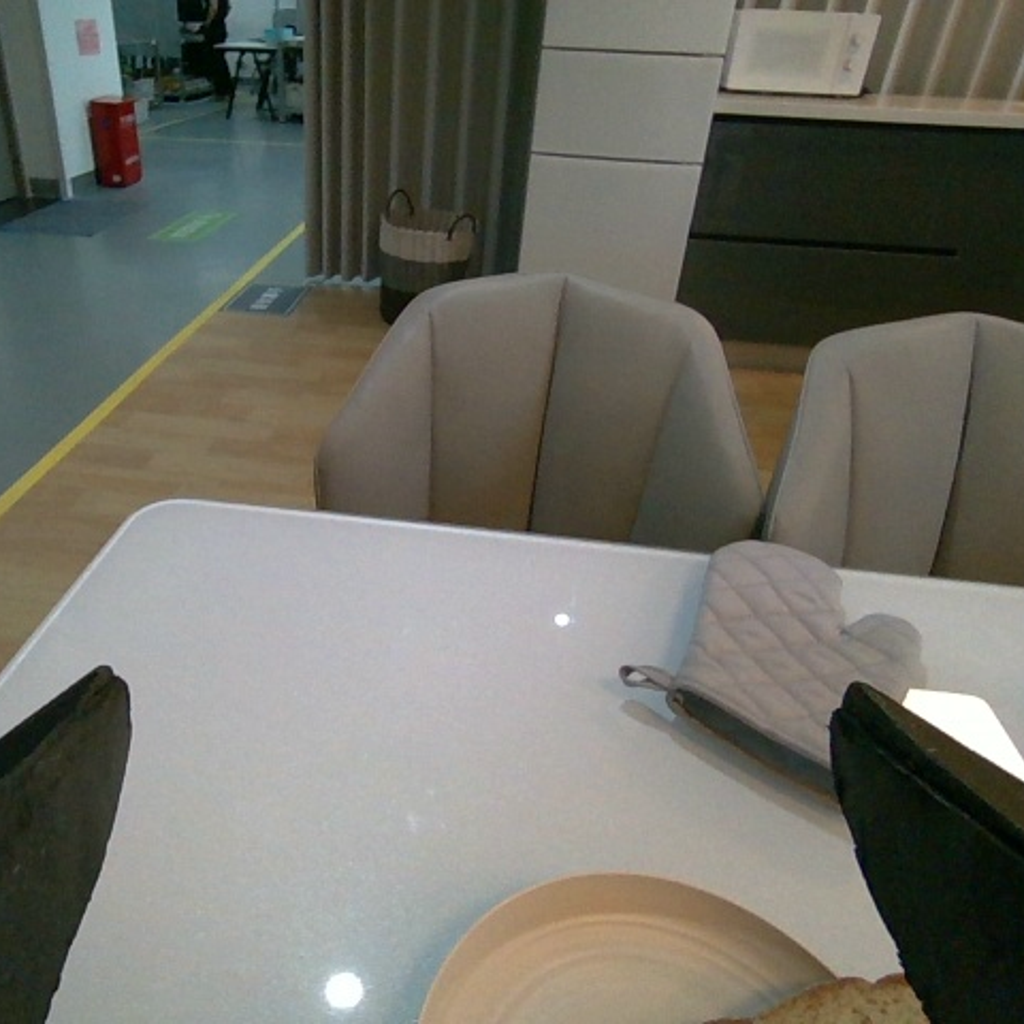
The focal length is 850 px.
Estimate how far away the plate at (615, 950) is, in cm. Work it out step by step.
Real size ≈ 17.3 cm
Opposite edges: (453, 948), (805, 948)
Apparent size = 805 - 453 = 352 px
Depth = focal length * real size / apparent size = 850 * 17.3 / 352 = 41.8 cm
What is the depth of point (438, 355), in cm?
86.6
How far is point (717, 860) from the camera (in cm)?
48.9
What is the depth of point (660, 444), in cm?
86.3
